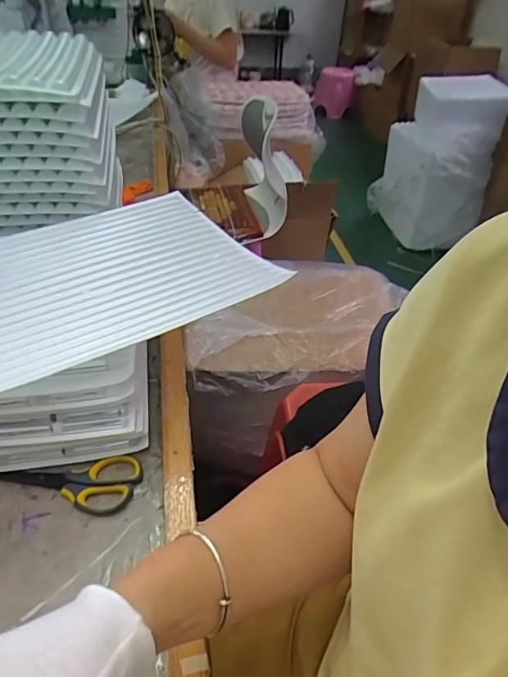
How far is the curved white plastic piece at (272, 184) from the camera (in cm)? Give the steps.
Opposite edges: (254, 96), (269, 238)
Actual size ≈ 42.1 cm
Apparent size = √((269 − 254)² + (238 − 96)²) = 143 px
Focal length ≈ 480 px
Depth = focal length × actual size ÷ apparent size = 480 × 42.1 ÷ 143 = 141.3 cm
